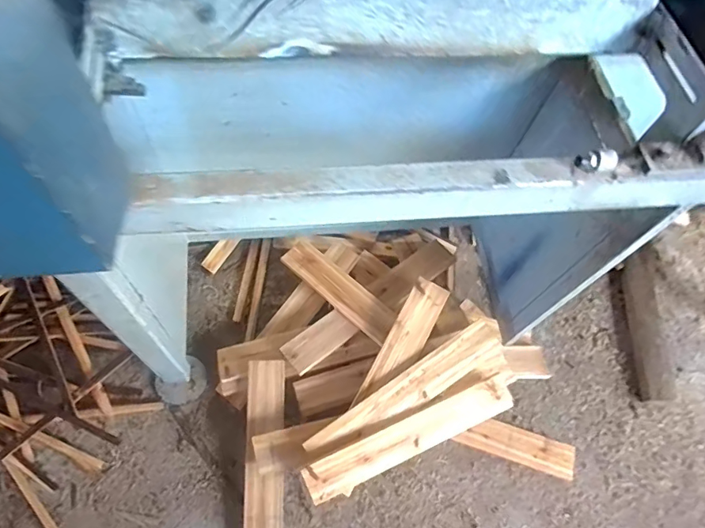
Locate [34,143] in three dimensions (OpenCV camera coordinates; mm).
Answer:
(-214, -80, 313)

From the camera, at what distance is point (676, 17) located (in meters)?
0.584

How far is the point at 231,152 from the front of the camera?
917 millimetres

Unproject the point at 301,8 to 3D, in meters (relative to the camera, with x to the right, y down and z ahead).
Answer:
(-0.058, -0.287, 0.549)

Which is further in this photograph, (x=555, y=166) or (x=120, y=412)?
(x=120, y=412)

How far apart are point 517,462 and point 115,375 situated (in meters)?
0.998

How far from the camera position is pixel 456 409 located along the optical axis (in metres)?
1.002

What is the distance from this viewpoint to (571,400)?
121.5 cm

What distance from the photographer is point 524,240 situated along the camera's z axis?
1.040m

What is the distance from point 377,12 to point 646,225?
0.475 m

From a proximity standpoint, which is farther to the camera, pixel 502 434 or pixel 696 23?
pixel 502 434

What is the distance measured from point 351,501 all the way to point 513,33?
951mm

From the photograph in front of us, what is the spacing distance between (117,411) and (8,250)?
2.669ft

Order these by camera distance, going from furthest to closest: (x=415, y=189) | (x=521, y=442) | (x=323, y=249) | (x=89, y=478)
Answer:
(x=323, y=249) → (x=521, y=442) → (x=89, y=478) → (x=415, y=189)

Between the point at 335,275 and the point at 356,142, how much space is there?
35.7 centimetres

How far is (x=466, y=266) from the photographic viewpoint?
4.569 ft

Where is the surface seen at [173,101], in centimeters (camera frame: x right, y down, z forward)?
(-29.8, -26.7, 78.5)

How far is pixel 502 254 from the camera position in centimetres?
114.7

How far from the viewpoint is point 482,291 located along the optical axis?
1360 millimetres

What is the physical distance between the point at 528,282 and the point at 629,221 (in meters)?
0.320

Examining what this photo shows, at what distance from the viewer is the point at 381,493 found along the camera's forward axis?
1043mm

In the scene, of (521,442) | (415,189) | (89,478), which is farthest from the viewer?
(521,442)

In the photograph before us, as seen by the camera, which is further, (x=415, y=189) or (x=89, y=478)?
(x=89, y=478)
